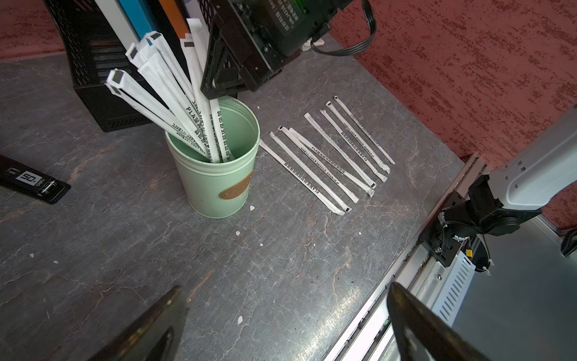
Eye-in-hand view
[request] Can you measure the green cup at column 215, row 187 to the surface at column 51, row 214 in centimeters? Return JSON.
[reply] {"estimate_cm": 25.1}
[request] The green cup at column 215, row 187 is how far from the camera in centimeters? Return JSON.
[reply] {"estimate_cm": 25.1}
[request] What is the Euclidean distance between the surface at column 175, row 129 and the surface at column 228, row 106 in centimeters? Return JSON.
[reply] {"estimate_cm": 7.5}
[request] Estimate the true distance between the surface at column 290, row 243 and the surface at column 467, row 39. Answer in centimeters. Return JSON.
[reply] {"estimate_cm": 68.1}
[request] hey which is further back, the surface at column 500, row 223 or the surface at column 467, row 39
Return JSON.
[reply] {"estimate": "surface at column 467, row 39"}
